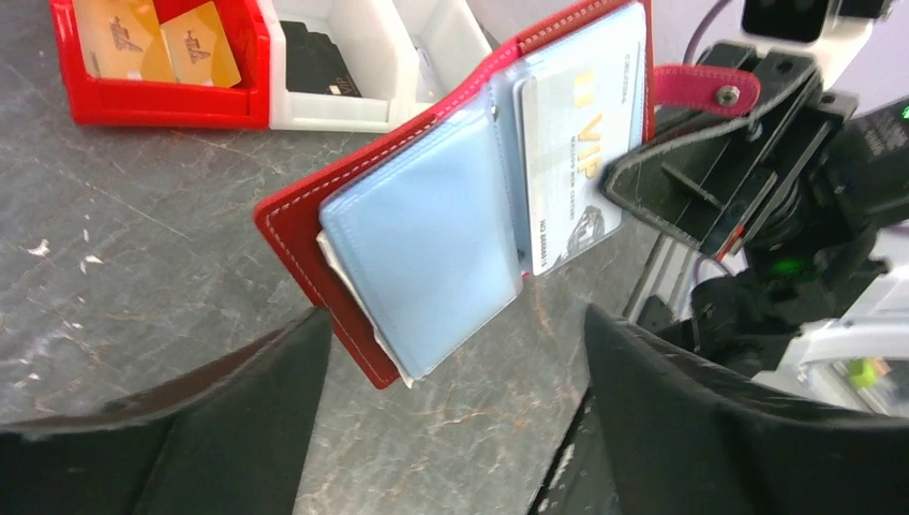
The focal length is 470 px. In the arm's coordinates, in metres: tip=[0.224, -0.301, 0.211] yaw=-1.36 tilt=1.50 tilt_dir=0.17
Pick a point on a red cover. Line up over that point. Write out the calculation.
Red cover: pixel (683, 86)
Spot straight below the gripper: (411, 355)
Gap right in the picture ≈ 0.084 m
Gap up in the picture ≈ 0.110 m
Picture right, in the arm's axes = (cos(yaw), sin(yaw)) = (cos(-1.36), sin(-1.36)) = (0.209, -0.978)
Picture up, in the arm's axes = (-sin(yaw), cos(yaw)) = (0.978, 0.209)
Move = gap right · picture right + gap up · picture up = 0.084 · (0.209, -0.978) + 0.110 · (0.978, 0.209) = (0.125, -0.059) m
New position = tip + move = (0.224, -0.301) + (0.125, -0.059) = (0.349, -0.360) m
Distance to move = √(0.125² + (-0.059)²) = 0.138 m
Already lined up (within 0.02 m)? 0.138 ≥ 0.02, so no
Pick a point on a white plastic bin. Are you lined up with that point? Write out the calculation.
White plastic bin: pixel (376, 29)
Spot straight below the gripper: (411, 355)
Gap right in the picture ≈ -0.018 m
Gap up in the picture ≈ 0.344 m
Picture right, in the arm's axes = (cos(yaw), sin(yaw)) = (cos(-1.36), sin(-1.36)) = (0.209, -0.978)
Picture up, in the arm's axes = (-sin(yaw), cos(yaw)) = (0.978, 0.209)
Move = gap right · picture right + gap up · picture up = -0.018 · (0.209, -0.978) + 0.344 · (0.978, 0.209) = (0.333, 0.089) m
New position = tip + move = (0.224, -0.301) + (0.333, 0.089) = (0.557, -0.212) m
Distance to move = √(0.333² + 0.089²) = 0.345 m
Lined up (within 0.02 m)? 0.345 ≥ 0.02, so no
